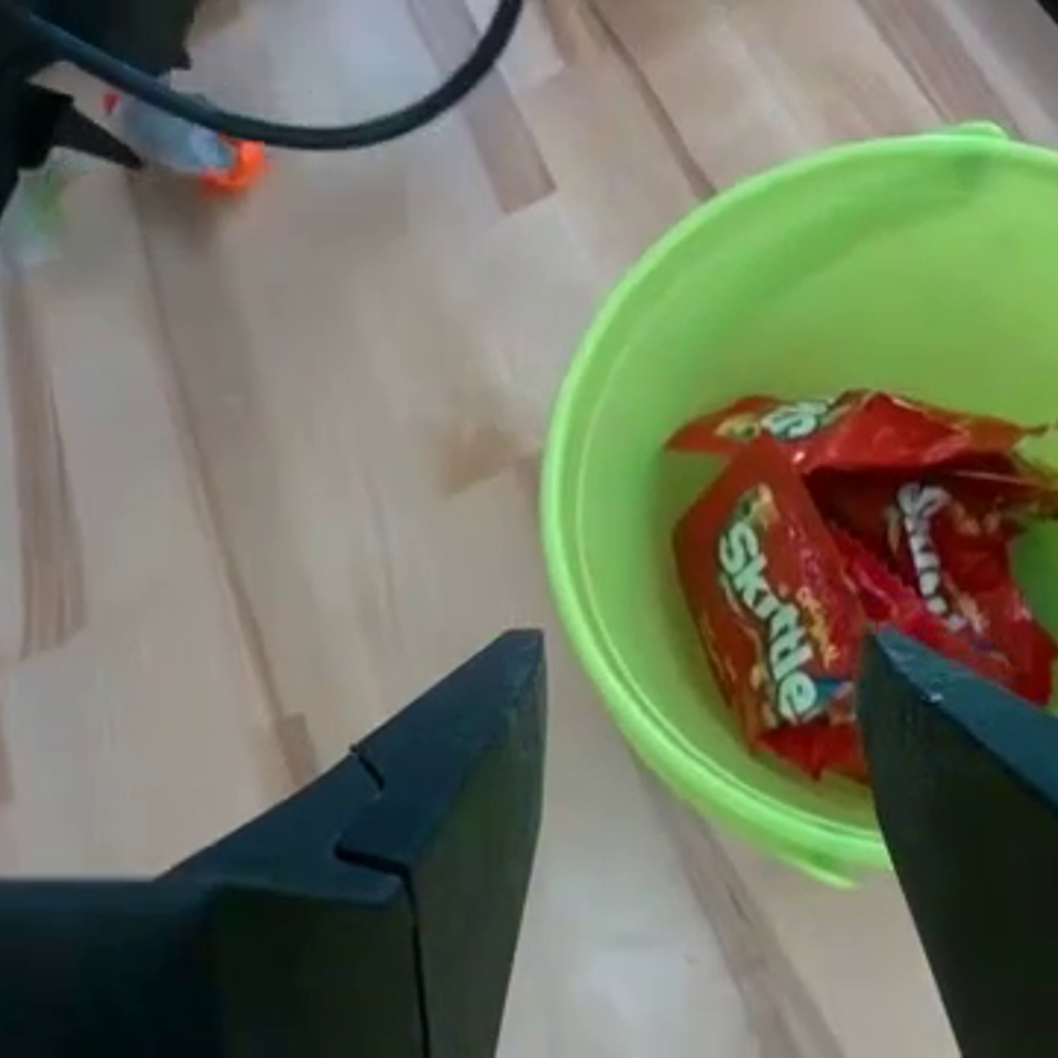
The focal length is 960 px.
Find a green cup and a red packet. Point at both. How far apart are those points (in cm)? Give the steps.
Green cup: pixel (950, 268), depth ≈ 22.7 cm
Red packet: pixel (768, 589), depth ≈ 22.2 cm
Gap in the image plane ≈ 8.8 cm
Depth gap = 22.7 - 22.2 = 0.5 cm
Total distance = √(gap in the image plane² + depth gap²) = √(8.8² + 0.5²) = 8.8 cm
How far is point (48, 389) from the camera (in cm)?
38.5
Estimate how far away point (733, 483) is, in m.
0.231
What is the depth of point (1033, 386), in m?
0.248
